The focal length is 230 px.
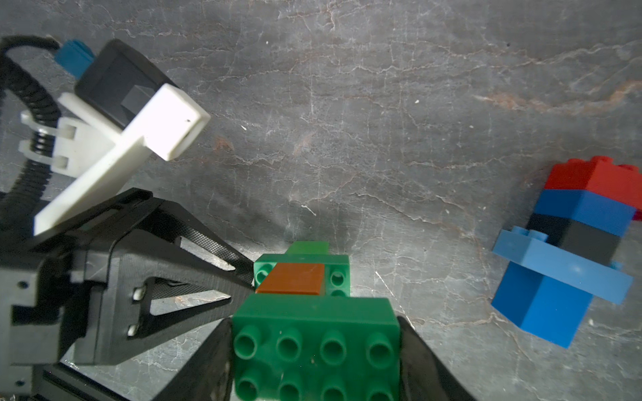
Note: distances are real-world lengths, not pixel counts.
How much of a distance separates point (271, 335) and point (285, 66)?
0.632 ft

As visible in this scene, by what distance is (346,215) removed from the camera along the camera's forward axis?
19.9cm

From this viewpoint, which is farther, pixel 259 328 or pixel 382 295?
pixel 382 295

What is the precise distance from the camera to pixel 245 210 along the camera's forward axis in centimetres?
20.7

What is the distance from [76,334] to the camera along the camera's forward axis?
0.104m

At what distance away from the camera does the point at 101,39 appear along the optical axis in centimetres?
21.1

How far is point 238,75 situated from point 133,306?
18.0cm

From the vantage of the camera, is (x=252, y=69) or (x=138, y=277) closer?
(x=138, y=277)

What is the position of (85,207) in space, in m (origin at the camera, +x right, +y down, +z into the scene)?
(-0.125, 0.004, 0.115)

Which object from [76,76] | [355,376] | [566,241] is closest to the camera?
[355,376]

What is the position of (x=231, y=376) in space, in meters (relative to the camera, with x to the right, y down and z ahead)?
(-0.034, 0.061, 0.083)

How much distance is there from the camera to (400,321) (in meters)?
0.089

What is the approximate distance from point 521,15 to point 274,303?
0.258 metres

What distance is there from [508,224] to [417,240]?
7.0cm

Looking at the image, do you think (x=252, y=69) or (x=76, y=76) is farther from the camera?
(x=252, y=69)

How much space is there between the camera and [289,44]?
0.195 m

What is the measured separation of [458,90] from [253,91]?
17.1 centimetres

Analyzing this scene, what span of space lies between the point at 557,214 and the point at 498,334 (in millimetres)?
101

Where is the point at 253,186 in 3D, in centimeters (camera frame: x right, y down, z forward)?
(-6.2, -1.2, 20.5)

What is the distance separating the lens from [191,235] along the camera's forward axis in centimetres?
15.7

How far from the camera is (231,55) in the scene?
20.0 cm

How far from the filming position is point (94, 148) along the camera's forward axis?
0.363 ft

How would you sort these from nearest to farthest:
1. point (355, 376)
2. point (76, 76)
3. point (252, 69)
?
point (355, 376) → point (76, 76) → point (252, 69)
